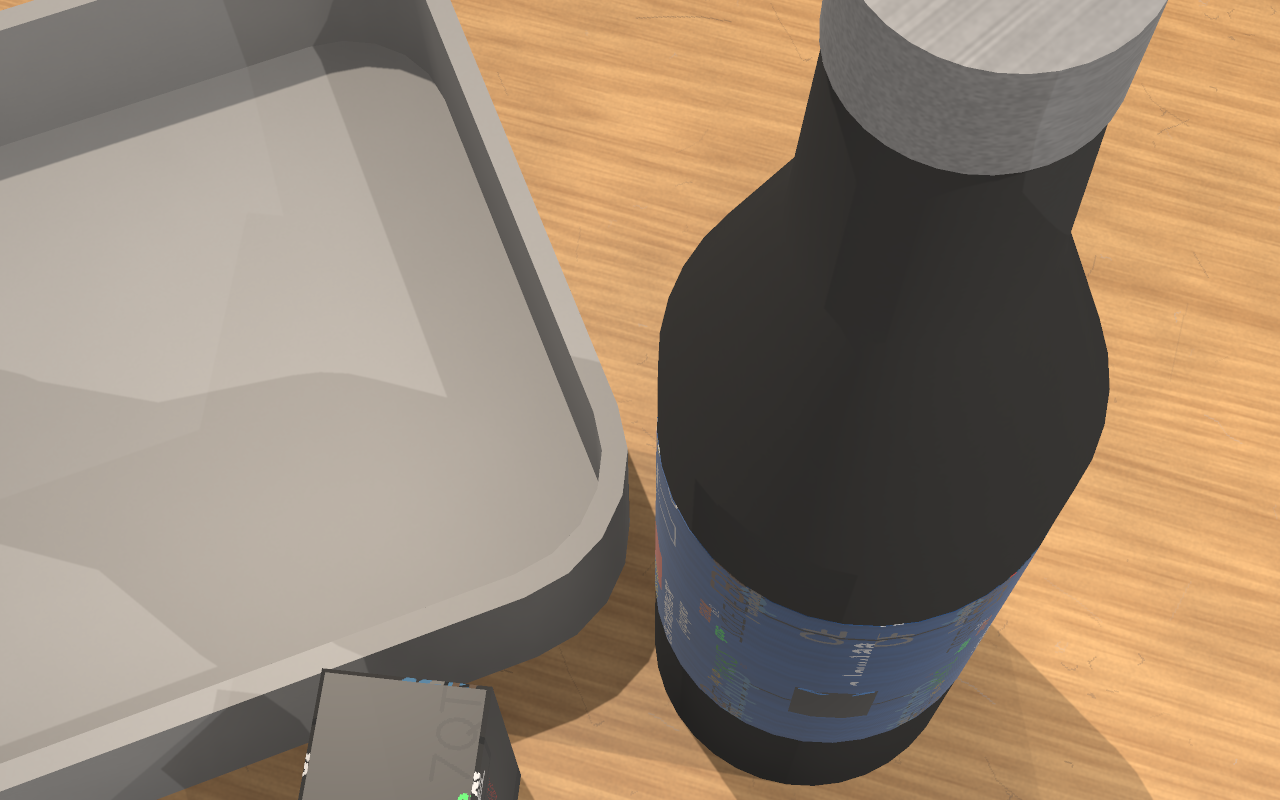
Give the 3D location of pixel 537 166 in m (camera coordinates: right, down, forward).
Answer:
(-0.023, -0.052, 0.415)

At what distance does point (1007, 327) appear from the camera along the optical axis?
0.669ft

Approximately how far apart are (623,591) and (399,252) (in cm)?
9.1

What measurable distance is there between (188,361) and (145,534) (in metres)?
0.04

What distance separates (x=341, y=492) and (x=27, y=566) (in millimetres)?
65

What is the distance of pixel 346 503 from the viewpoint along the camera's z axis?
381mm

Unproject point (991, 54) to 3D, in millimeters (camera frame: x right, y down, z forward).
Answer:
(29, -29, 155)

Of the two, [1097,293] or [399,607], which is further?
[1097,293]

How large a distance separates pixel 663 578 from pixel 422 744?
0.05 metres

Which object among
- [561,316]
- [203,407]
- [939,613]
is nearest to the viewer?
[939,613]

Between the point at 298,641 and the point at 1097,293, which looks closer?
the point at 298,641

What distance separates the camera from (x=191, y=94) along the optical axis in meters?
0.42

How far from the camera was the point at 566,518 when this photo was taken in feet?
1.25

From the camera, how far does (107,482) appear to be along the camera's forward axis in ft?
1.26

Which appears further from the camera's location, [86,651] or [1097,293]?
[1097,293]

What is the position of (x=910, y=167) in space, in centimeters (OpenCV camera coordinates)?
(2.5, -2.2, 17.3)

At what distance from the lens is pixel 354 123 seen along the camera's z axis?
0.42 meters

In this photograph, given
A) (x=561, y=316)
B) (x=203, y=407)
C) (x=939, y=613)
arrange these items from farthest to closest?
(x=203, y=407), (x=561, y=316), (x=939, y=613)

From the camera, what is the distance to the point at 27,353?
1.295 ft

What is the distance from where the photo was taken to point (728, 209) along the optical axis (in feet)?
1.35

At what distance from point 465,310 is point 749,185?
0.07 meters

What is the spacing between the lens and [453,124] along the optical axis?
416mm

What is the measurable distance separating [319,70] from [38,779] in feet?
0.58
